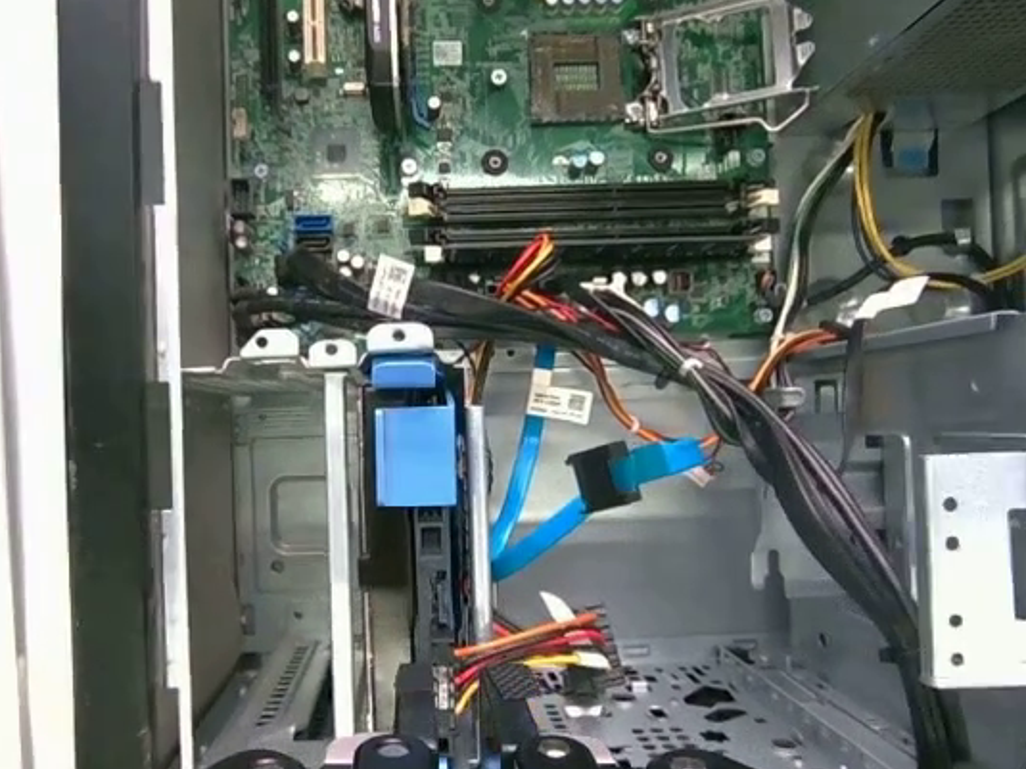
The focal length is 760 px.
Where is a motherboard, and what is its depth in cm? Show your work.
Position in the image: (451, 100)
Opposite edges: (231, 138), (769, 138)
Size in pixels = 769 − 231 = 538 px
Real size ≈ 24.2 cm
Depth = focal length × real size ÷ size in pixels = 760 × 24.2 ÷ 538 = 34.2 cm
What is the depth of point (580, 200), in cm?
33.6
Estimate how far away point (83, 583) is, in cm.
18.3
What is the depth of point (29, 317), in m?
0.36
